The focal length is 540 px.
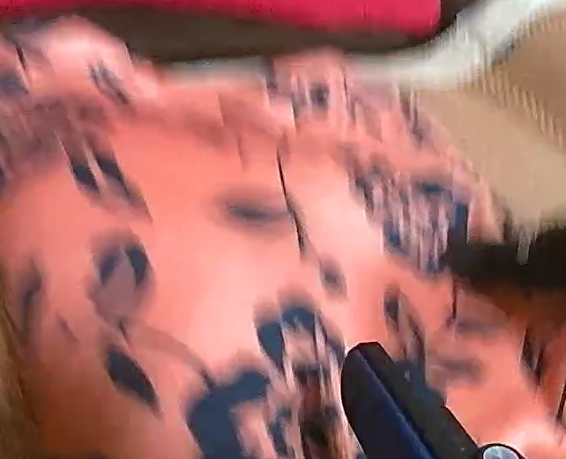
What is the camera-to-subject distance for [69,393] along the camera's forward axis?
0.133m

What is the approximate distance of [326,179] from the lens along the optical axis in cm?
20.8

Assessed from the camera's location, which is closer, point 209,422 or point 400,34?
point 209,422

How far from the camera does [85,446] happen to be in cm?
12.6

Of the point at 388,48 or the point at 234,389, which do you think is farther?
the point at 388,48

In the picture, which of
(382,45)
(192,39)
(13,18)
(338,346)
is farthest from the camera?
(382,45)

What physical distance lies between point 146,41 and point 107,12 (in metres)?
0.038

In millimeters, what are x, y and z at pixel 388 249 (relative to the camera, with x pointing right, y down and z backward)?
(38, 7, -194)

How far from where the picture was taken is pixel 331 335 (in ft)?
0.524

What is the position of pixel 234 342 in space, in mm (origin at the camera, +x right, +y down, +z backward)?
(-12, 30, -144)

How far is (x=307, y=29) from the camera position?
0.474 meters

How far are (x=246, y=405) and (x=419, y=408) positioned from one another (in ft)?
0.174

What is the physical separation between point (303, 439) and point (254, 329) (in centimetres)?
3.4

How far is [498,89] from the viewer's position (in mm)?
598

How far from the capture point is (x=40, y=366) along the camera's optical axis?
0.460 ft

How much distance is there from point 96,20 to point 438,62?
395 millimetres

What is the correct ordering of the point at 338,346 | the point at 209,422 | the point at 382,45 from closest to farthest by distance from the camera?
the point at 209,422 < the point at 338,346 < the point at 382,45

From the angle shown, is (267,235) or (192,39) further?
(192,39)

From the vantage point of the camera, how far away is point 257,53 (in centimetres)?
44.8

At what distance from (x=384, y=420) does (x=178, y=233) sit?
0.089 metres

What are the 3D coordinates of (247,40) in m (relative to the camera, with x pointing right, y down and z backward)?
(-0.026, -0.158, -0.440)

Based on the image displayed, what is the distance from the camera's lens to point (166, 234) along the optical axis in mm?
161

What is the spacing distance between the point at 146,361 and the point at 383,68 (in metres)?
0.472
